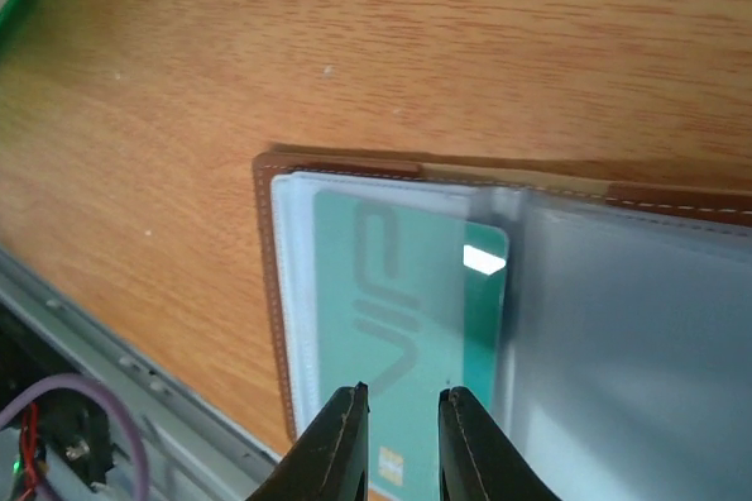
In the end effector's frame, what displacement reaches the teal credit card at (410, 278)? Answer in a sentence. In gripper coordinates, the offset from the fingertips to the teal credit card at (410, 278) is 0.002 meters right, 0.011 meters up and 0.031 meters forward.
